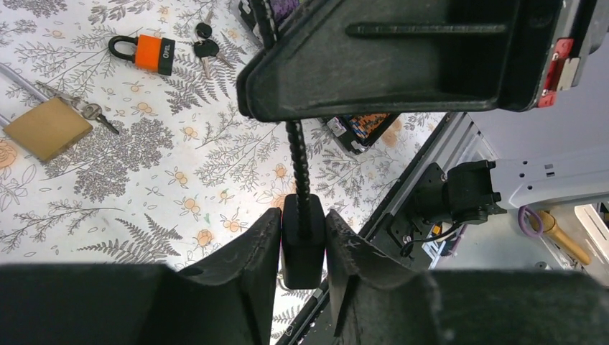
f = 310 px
**Does the end effector need a leftward or rightward shift to align with the brass padlock at pixel <47, 130>?**
Left.

**How far apart are the jaw tips and the orange padlock at pixel <145, 54>? Don't use digits.**
Thirty-four centimetres.

**In the direction the gripper is pointing, how far off is the brass padlock at pixel <47, 130>? Don't use digits.**
Fifteen centimetres.

